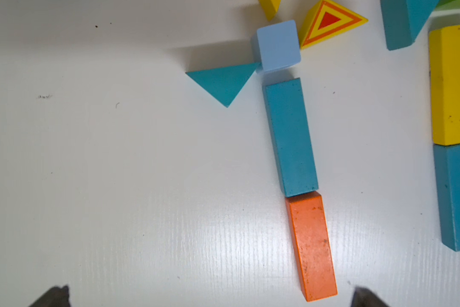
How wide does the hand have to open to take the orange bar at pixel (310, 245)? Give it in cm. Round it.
3

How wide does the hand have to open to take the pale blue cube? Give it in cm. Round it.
3

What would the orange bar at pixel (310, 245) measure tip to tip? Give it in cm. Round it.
9

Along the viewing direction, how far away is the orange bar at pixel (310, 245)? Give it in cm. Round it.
25

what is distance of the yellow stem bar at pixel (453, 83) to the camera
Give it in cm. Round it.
23

